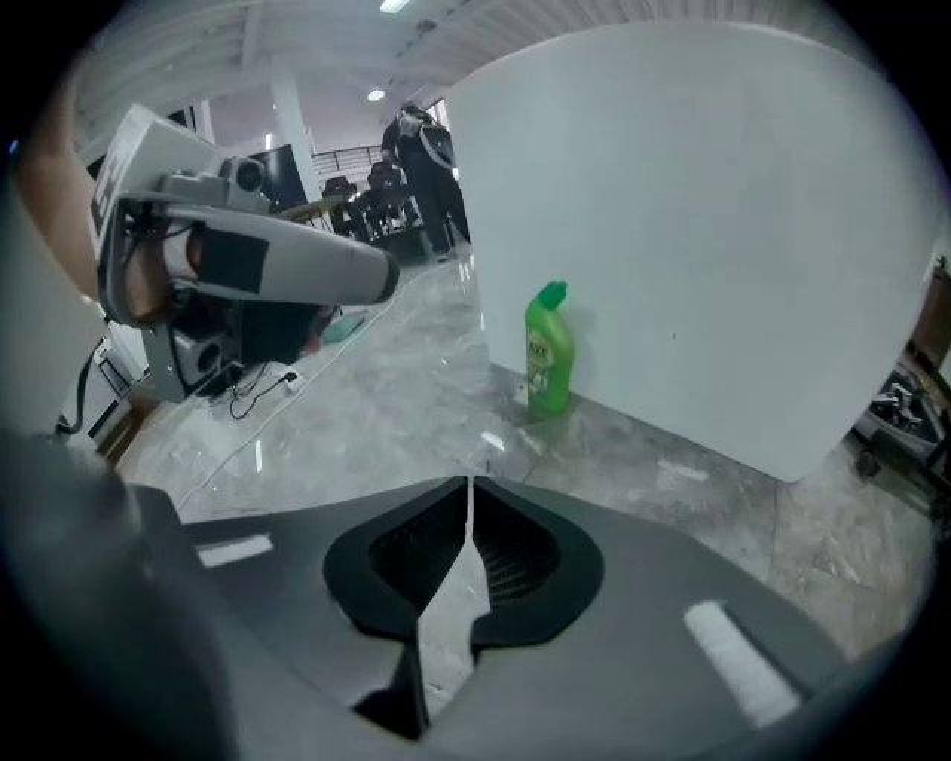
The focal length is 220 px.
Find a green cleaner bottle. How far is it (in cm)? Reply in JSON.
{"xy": [550, 347], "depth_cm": 28.7}
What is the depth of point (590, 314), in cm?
28.6
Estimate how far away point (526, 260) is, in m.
0.31
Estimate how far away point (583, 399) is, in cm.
37.1
